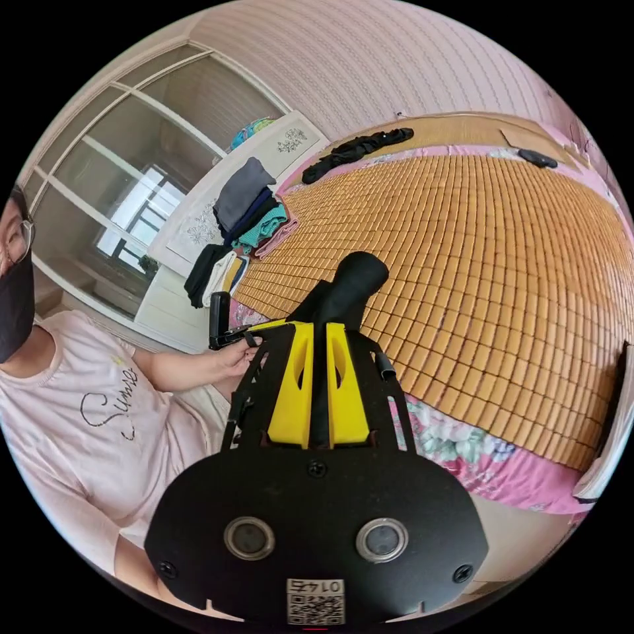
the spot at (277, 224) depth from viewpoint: 71.9 cm
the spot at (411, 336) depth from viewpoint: 31.7 cm
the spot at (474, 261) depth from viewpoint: 28.5 cm
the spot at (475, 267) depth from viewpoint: 28.0 cm
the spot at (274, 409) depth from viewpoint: 6.7 cm
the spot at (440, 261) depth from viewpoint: 33.2 cm
